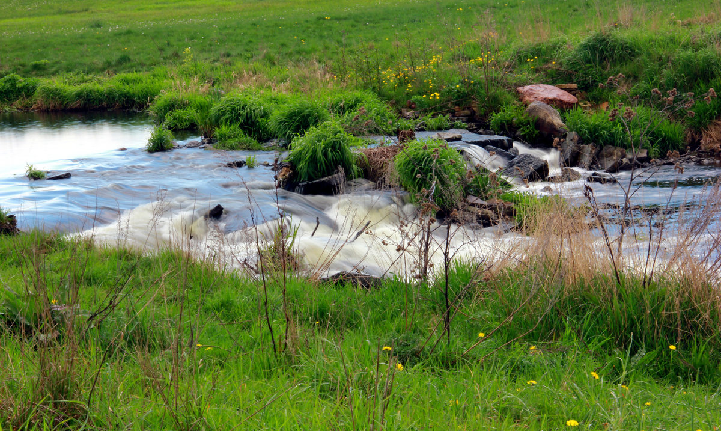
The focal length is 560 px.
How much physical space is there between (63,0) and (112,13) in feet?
41.5

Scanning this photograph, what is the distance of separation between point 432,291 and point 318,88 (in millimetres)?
13347

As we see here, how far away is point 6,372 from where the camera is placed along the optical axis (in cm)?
286

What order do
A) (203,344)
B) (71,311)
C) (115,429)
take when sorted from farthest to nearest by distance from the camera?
(203,344) → (71,311) → (115,429)

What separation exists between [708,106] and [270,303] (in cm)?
1230

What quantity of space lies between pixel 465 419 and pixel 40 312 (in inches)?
111

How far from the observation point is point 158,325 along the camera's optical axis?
3.86 m

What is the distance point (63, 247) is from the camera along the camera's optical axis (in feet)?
20.5

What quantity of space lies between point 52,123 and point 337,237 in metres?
15.3

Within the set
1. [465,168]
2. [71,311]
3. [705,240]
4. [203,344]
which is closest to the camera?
[71,311]

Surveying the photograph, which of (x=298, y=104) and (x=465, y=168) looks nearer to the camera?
(x=465, y=168)

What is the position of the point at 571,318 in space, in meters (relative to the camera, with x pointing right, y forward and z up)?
(1.61, 4.23, -0.79)

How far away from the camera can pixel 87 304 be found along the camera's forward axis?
4.49 metres

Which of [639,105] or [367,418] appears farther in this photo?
[639,105]

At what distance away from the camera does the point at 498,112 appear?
49.9 feet

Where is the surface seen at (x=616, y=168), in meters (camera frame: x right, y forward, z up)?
(5.34, 11.62, 0.99)

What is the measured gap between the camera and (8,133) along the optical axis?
666 inches

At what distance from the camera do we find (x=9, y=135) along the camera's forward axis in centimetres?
1647

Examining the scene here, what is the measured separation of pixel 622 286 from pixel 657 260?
1.46 m

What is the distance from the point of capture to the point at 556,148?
13.2 meters

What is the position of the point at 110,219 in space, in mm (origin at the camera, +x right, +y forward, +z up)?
(-3822, 8523, -64)

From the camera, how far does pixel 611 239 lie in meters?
5.81

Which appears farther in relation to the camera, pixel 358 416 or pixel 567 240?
pixel 567 240
